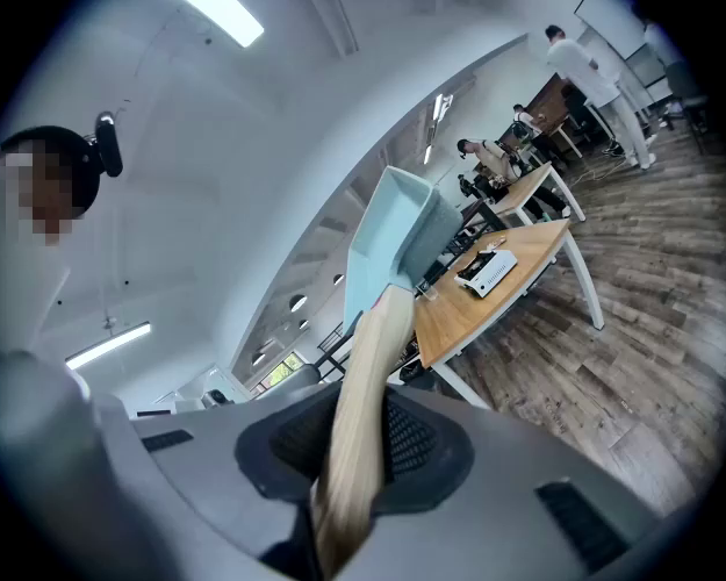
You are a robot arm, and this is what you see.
Need depth of pixel 487,266 from the camera. Report lengths in centimeters. Roughly is fine. Don't use digits.
Seventy-five centimetres.

Is the pan @ 390,241 nearer to the camera than pixel 340,183, or the other way round?
The pan @ 390,241.

Estimate how far from the lens pixel 329,313 is. Report lengths in centimeters. Roughly is fine. Don't use digits.
Seven hundred fourteen centimetres.

